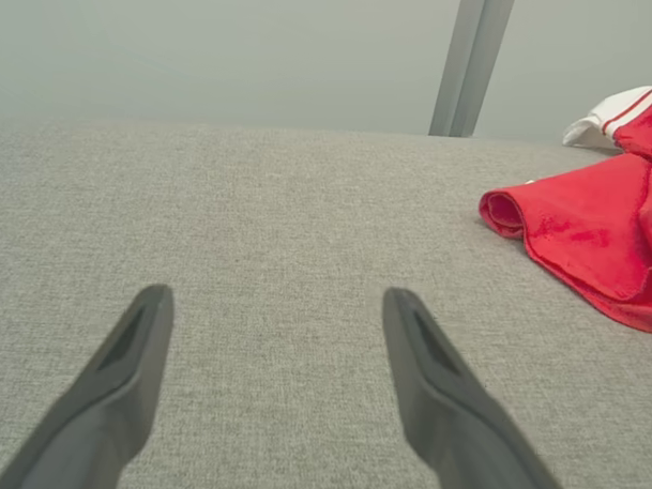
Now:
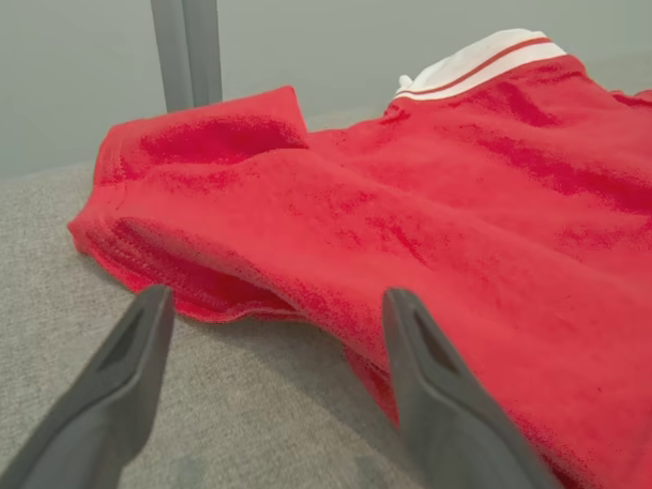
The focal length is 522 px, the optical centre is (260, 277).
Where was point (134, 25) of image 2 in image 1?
[431, 61]
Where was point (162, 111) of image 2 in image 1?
[426, 130]
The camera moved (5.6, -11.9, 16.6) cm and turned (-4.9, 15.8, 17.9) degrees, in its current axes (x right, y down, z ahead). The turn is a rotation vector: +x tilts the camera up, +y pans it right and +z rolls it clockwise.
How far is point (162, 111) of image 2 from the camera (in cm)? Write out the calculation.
Same point in image 1: (426, 130)
Lens distortion: small
With the camera's turn undone = (426, 130) rotated by (4.9, -15.8, -17.9) degrees = (223, 65)
Disparity in x = 223 - 162 = 61 px
Pixels from centre = 223 - 260 = -37 px
Depth = (focal length * move right - pixels from centre * move ahead) / disparity = (522 * 5.6 - (-37) * 16.6) / 61 = (2923.2 - (-614.2)) / 61 = 3537.4 / 61 = 58.0 cm
